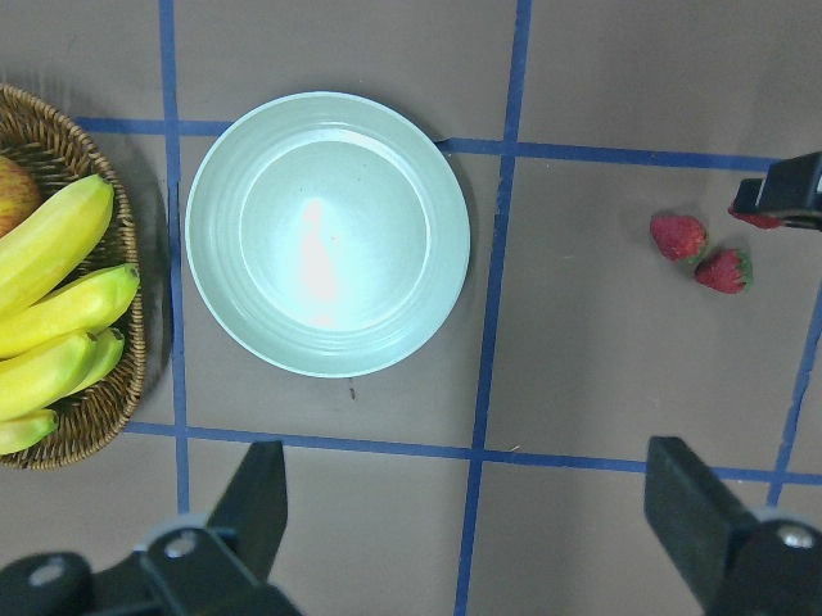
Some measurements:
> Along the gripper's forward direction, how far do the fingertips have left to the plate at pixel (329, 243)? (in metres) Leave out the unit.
0.283
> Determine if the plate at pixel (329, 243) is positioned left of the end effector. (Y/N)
Y
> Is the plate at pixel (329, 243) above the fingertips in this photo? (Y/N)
Y
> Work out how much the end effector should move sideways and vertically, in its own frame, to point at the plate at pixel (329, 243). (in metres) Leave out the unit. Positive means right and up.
-0.084, 0.026
